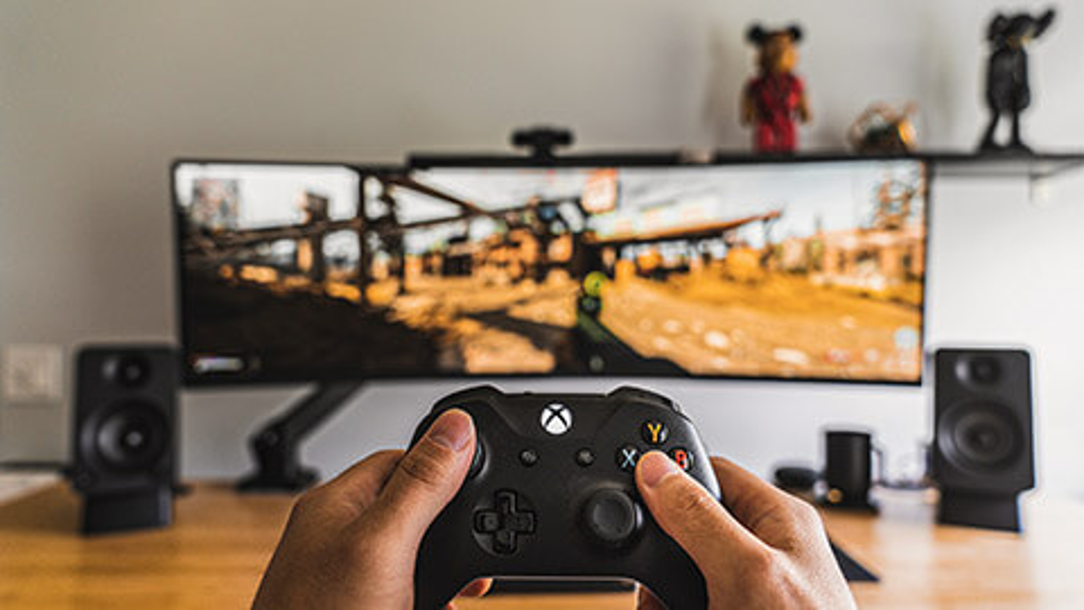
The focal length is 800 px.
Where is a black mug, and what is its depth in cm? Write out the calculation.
Pixel: (848, 468)
Edge pixels: (848, 430), (850, 507)
Size in the image = √((850 - 848)² + (507 - 430)²) = 77 px
True size ≈ 12.4 cm
Distance from the camera = focal length × true size / size in the image = 800 × 12.4 / 77 = 128.8 cm
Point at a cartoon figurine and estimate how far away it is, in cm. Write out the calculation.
Pixel: (1010, 73)
Edge pixels: (999, 147), (1019, 14)
Size in the image = √((1019 - 999)² + (147 - 14)²) = 134 px
True size ≈ 24.0 cm
Distance from the camera = focal length × true size / size in the image = 800 × 24.0 / 134 = 143.3 cm
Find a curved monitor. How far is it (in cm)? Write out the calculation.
Pixel: (554, 267)
Edge pixels: (181, 274), (920, 267)
Size in the image = √((920 - 181)² + (274 - 267)²) = 739 px
True size ≈ 116.8 cm
Distance from the camera = focal length × true size / size in the image = 800 × 116.8 / 739 = 126.4 cm
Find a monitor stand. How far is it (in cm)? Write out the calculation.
Pixel: (290, 439)
Edge pixels: (251, 491), (337, 382)
Size in the image = √((337 - 251)² + (491 - 382)²) = 139 px
True size ≈ 23.3 cm
Distance from the camera = focal length × true size / size in the image = 800 × 23.3 / 139 = 134.1 cm
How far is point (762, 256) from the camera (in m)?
1.250
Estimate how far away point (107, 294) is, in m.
1.447
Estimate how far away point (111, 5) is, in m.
1.441
